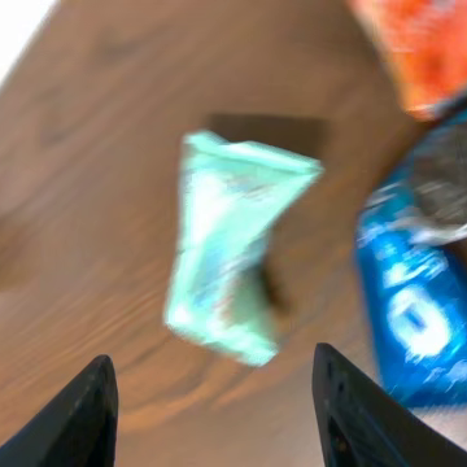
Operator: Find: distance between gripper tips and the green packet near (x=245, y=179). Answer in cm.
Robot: The gap is 13.5 centimetres.
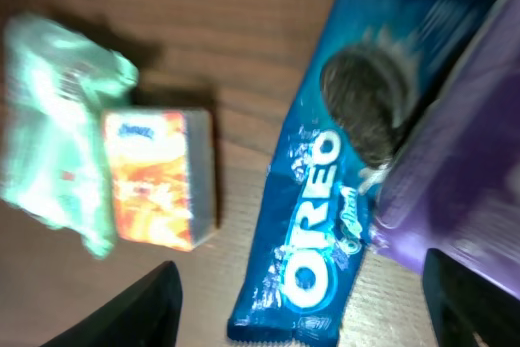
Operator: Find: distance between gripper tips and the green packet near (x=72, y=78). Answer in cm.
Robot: The gap is 15.4 centimetres.
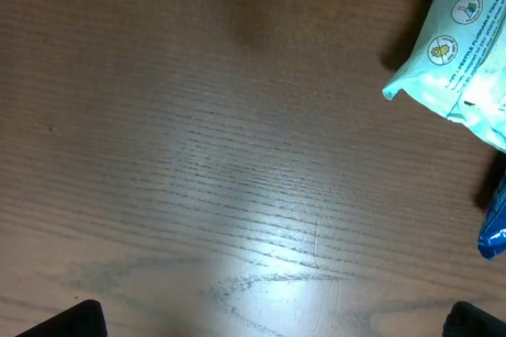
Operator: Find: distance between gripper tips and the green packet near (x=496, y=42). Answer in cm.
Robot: The gap is 16.1 centimetres.
